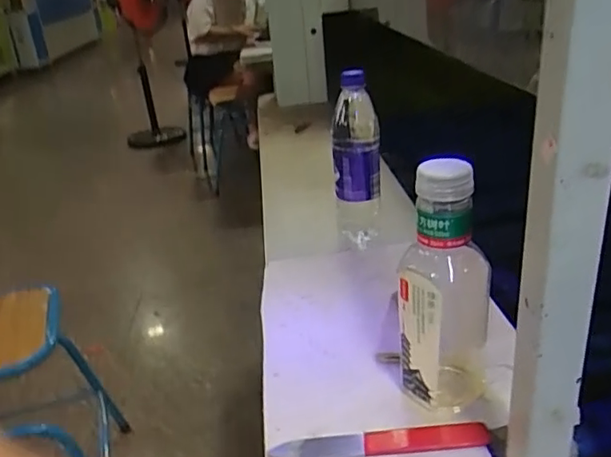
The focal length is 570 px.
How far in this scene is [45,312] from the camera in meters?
1.230

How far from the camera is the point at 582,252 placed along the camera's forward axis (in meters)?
0.307

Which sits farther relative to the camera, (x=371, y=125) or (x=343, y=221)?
(x=343, y=221)

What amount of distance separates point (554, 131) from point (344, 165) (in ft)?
1.534

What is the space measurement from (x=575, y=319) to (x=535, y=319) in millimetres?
22

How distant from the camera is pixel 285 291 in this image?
0.677 metres

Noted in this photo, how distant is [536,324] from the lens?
33.0cm

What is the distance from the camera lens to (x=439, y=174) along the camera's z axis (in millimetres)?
409

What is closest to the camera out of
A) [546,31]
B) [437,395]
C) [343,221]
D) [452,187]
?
[546,31]

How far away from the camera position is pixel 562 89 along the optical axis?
27.5cm

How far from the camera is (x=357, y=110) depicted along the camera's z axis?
29.37 inches

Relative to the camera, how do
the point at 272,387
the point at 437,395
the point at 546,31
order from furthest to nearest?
the point at 272,387, the point at 437,395, the point at 546,31

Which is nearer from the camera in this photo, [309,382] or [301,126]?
[309,382]

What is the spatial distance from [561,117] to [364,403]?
0.298 meters

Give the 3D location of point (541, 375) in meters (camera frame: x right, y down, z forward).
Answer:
(0.141, 0.088, 0.342)

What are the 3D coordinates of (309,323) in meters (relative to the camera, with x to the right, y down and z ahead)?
(0.005, 0.101, 0.608)

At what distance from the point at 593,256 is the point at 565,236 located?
0.024 m

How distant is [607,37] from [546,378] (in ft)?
0.639

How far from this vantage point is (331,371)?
1.744ft

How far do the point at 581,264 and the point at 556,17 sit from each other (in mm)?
129

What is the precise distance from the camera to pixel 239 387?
152.4cm

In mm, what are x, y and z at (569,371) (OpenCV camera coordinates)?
(157, 85, 341)
